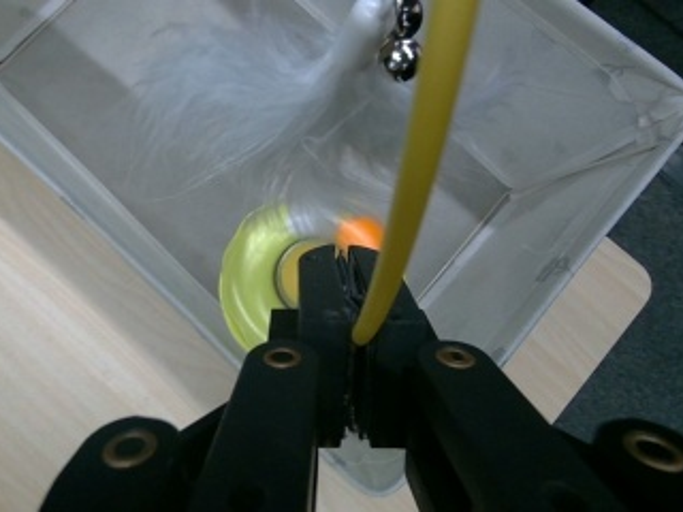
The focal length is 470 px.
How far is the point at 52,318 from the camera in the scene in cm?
39.8

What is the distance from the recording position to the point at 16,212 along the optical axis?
405 millimetres

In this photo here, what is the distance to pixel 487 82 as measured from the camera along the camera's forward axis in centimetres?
37.0

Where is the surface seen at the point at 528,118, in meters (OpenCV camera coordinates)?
(0.142, -0.106, 0.368)

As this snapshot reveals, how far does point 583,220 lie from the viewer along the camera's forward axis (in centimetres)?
28.2

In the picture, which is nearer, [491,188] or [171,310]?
[171,310]

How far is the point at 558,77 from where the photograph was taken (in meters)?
0.32

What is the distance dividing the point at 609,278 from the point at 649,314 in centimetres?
83.2

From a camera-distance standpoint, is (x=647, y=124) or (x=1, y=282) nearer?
(x=647, y=124)

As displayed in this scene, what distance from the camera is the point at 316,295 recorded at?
9.4 centimetres

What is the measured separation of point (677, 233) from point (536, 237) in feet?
3.53

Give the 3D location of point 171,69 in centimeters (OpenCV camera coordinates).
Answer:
(-16.3, -17.9, 43.0)

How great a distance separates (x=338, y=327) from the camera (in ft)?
0.28

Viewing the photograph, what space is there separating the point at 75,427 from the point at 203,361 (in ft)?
0.42

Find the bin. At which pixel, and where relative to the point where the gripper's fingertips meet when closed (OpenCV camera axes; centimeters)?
[573,214], offset (14.6, -3.3, 19.2)

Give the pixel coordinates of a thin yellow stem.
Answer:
[421,150]

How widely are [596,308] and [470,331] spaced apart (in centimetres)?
22.2

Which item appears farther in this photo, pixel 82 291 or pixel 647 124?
pixel 82 291

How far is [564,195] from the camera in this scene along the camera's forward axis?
0.35m

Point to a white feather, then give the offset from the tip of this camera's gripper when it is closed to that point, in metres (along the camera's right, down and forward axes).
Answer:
(255, 97), offset (-0.081, -0.157, 0.320)

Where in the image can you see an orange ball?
(361, 231)
